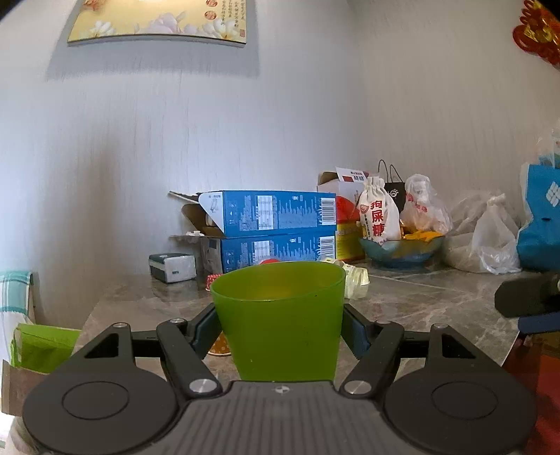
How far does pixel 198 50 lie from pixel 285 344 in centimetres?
99.9

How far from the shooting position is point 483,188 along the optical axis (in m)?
0.744

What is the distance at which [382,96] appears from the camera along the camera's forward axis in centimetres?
110.4

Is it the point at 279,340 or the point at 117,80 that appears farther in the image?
the point at 117,80

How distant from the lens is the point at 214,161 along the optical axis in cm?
80.5

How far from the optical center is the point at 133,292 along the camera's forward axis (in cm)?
50.4

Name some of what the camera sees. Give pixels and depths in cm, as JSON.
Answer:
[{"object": "green cup", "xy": [278, 319], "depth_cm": 10.8}]

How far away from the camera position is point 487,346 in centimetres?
18.9

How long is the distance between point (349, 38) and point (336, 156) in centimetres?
78.4

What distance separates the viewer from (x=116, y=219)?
652 millimetres

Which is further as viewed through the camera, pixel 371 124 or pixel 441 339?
pixel 371 124

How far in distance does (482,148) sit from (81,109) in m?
1.367

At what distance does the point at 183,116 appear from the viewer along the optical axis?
749mm

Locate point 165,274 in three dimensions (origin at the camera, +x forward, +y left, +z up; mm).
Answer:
(585, 276, -110)

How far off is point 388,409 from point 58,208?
2.779ft

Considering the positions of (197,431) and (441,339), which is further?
(441,339)

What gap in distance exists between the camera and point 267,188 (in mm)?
899

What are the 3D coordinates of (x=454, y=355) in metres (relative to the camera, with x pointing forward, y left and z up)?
(0.072, -0.064, -0.045)
